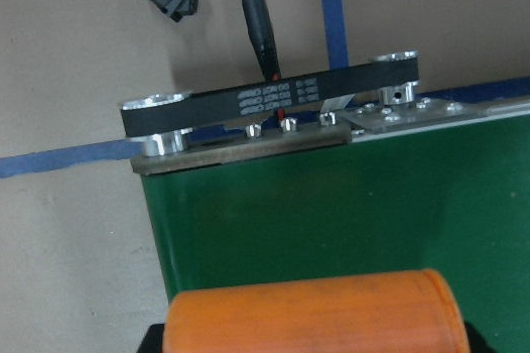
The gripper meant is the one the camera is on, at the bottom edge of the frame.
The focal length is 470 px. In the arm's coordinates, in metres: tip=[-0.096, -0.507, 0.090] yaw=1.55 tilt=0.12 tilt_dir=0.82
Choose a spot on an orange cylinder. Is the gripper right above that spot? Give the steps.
Orange cylinder: at (313, 338)
Spot straight below the gripper: (278, 239)
Error right in the picture ≈ -0.006 m (as if seen from straight overhead; perspective puts the point's pixel right of the landing spot)
Error up in the picture ≈ 0.025 m (as if seen from straight overhead; perspective puts the point's pixel below the landing spot)
Picture right, in the arm's axes = (cos(yaw), sin(yaw)) = (cos(1.55), sin(1.55)) = (0.021, 1.000)
Picture up, in the arm's axes = (-sin(yaw), cos(yaw)) = (-1.000, 0.021)
Move = error right × picture right + error up × picture up = -0.006 × (0.021, 1.000) + 0.025 × (-1.000, 0.021) = (-0.025, -0.005) m
Target = tip + move = (-0.096, -0.507) + (-0.025, -0.005) = (-0.121, -0.512) m
Distance to move = √((-0.025)² + (-0.005)²) = 0.025 m
Lined up (within 0.02 m)? 0.025 ≥ 0.02, so no
